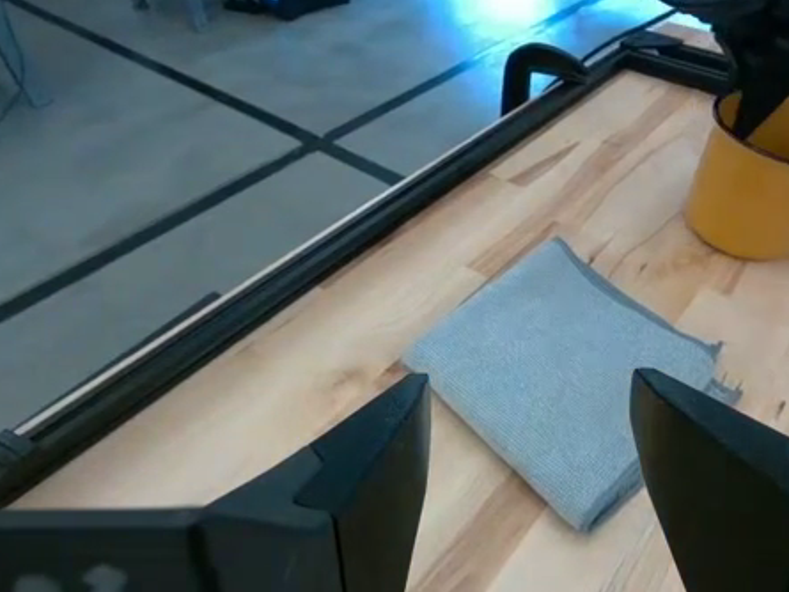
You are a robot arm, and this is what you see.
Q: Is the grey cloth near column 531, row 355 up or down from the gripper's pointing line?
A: down
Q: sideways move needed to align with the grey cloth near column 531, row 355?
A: 0.024m right
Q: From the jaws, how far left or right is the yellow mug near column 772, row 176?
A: 0.199m right
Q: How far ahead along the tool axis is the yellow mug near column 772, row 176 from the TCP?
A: ~0.314m
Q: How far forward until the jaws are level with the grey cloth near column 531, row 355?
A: ~0.233m
